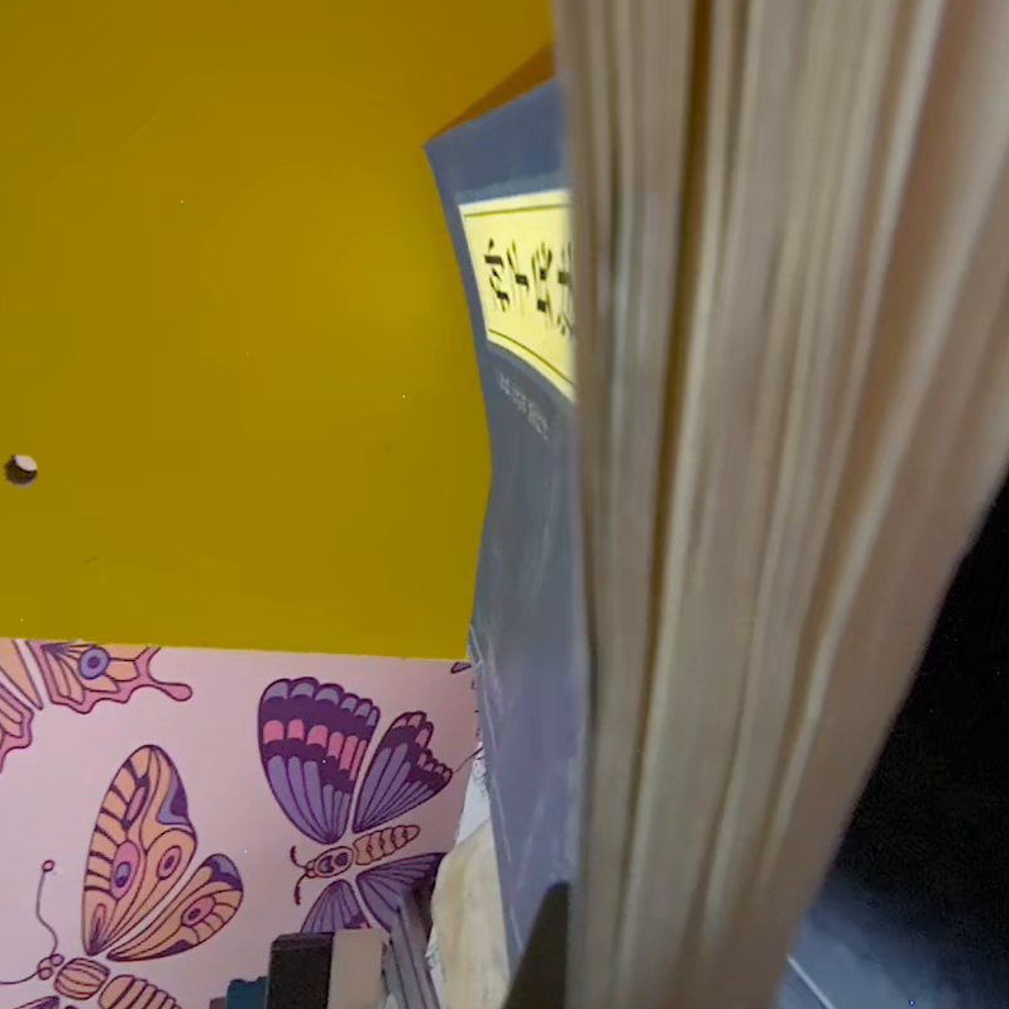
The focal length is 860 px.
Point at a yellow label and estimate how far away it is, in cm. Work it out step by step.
Position in the image: (506, 224)
Edge pixels: (512, 196), (535, 367)
Size in the image = sqrt((535 - 512)^2 + (367 - 196)^2) = 173 px
True size: about 3.2 cm
Distance = focal length * true size / size in the image = 860 * 3.2 / 173 = 15.9 cm
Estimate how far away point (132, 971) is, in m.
0.65
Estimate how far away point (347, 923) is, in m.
0.72
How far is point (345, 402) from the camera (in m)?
0.21
